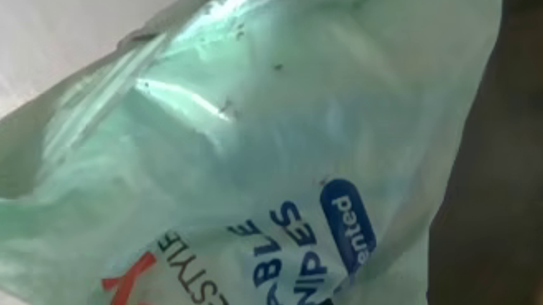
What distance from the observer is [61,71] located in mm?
163

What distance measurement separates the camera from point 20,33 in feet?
0.52

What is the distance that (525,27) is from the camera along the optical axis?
0.556 ft

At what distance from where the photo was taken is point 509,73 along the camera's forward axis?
0.18 meters

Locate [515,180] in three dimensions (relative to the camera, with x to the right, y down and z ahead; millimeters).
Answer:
(88, 10, 198)

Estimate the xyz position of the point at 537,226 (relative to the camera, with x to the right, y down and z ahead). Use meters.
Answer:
(0.098, 0.027, 0.204)

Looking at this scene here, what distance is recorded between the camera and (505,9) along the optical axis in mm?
173

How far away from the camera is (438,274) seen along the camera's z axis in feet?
0.68

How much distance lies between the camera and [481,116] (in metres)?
0.19

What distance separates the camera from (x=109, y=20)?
16.1cm

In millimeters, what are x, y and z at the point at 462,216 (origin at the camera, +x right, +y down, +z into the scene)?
(70, 23, 202)

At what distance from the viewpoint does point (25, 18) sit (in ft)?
0.51
